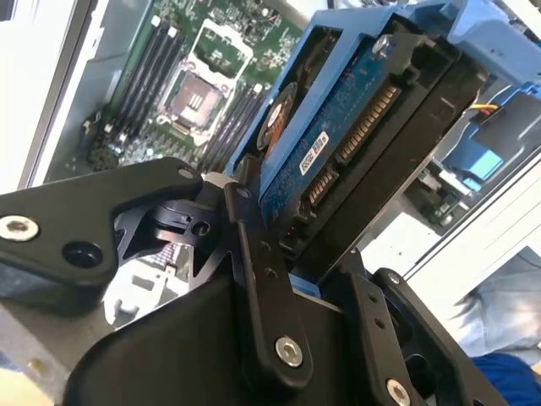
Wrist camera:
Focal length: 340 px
Seen from the camera, the spot at <213, 217> lies at a depth of 11 centimeters.
The distance from the camera to the spot at <177, 305> is 7 centimeters.
The spot at <411, 79> has a depth from the camera of 9 centimeters.
